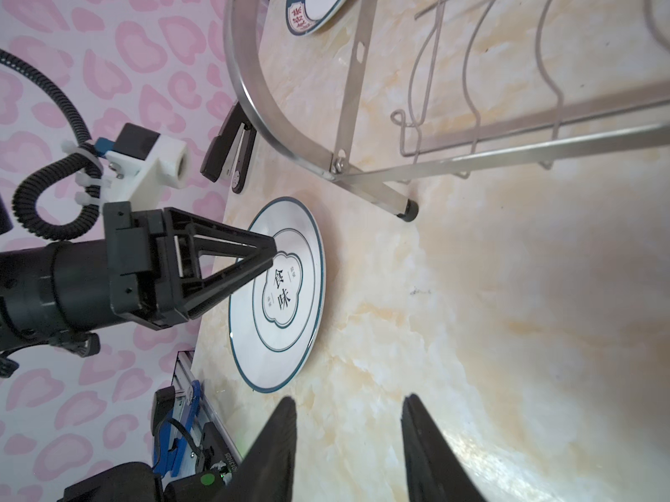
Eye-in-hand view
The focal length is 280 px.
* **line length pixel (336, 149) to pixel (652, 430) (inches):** 7.4
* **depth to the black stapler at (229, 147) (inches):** 18.3
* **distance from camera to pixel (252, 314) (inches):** 14.6
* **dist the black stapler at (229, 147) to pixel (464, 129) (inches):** 15.0
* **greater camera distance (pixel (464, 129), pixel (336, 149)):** pixel (464, 129)
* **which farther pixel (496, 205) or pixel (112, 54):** pixel (112, 54)
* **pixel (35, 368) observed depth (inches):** 18.3
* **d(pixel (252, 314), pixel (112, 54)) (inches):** 18.5
